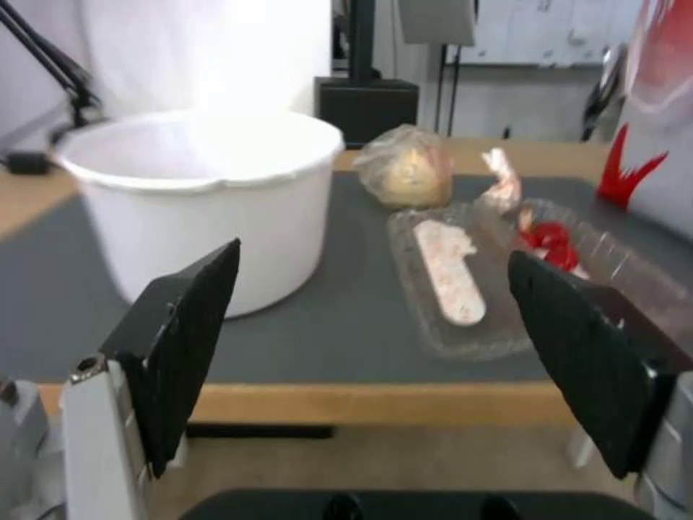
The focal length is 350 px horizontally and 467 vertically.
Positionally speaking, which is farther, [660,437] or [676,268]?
[676,268]

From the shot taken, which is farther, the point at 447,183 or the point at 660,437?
the point at 447,183

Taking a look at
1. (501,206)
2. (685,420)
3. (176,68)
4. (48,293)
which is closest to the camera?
(685,420)

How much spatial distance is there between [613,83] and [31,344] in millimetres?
2488

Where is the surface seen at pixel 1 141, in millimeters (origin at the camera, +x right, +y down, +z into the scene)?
(-817, -213, 820)

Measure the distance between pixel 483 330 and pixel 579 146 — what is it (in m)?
0.748

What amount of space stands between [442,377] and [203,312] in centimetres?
18.7

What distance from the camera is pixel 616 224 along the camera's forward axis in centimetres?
44.9

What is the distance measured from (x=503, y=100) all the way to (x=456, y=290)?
3.054 m

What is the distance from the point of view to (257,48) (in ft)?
2.560

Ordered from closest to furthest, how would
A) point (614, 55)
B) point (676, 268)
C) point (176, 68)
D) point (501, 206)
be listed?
point (676, 268), point (501, 206), point (176, 68), point (614, 55)

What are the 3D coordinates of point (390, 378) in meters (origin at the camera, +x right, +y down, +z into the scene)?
(0.031, 0.061, 0.242)

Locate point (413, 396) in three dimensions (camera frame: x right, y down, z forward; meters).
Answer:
(0.046, 0.069, 0.238)

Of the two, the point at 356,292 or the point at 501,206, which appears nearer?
the point at 356,292

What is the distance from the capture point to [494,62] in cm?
265.1

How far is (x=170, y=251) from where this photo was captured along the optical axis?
0.246 m

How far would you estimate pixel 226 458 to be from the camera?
1.096 m

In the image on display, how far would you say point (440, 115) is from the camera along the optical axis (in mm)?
2741

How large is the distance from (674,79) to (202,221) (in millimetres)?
483

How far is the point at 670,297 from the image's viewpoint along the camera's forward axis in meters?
0.303

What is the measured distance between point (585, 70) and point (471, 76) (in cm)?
93.0

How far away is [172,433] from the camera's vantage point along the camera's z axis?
85mm

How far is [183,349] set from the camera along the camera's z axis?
0.089 metres
